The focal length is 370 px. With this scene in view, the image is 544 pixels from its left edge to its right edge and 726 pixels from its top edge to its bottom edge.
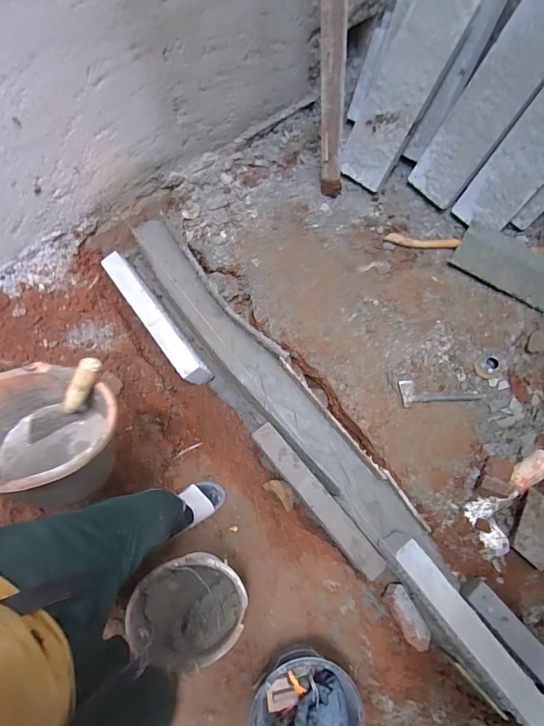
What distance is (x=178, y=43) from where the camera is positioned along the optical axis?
3.882 feet

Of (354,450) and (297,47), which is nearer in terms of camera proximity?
(354,450)

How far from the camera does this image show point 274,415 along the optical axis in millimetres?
1316

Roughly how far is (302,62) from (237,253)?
0.755 m

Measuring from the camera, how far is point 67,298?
1.375 meters

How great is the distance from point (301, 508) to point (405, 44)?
5.376 ft

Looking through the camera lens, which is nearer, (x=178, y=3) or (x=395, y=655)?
(x=395, y=655)

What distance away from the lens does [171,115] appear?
1.326 m

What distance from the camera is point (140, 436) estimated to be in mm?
1198

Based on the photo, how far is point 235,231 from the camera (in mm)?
1495

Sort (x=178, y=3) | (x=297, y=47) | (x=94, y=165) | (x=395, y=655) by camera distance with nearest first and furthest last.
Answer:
(x=395, y=655), (x=178, y=3), (x=94, y=165), (x=297, y=47)

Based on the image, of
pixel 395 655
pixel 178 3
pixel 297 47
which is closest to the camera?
pixel 395 655

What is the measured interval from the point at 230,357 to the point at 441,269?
85.6cm

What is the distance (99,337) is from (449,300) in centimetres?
128.0

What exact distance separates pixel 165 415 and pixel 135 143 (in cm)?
92.3

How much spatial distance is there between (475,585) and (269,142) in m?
1.827

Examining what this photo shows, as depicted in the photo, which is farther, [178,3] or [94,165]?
[94,165]

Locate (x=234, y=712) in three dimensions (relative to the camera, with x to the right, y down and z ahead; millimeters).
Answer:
(-109, 1017, 1003)

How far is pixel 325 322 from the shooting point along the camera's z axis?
4.501 ft

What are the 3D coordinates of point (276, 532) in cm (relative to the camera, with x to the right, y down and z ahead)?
(1.5, 54.4, 113.4)

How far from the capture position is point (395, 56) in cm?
132.4

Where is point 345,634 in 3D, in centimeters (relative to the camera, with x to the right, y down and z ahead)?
(22.3, 82.2, 104.5)

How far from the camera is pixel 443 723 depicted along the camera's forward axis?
938 mm
